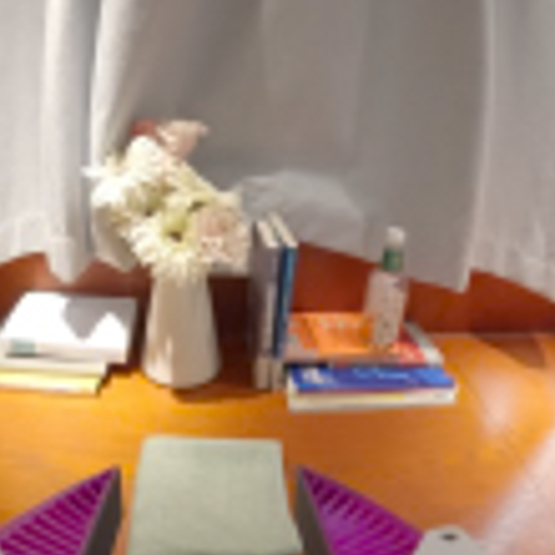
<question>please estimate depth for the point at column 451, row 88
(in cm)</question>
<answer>about 62.3 cm</answer>
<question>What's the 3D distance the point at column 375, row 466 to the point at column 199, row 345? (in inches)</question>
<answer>about 12.7 in</answer>
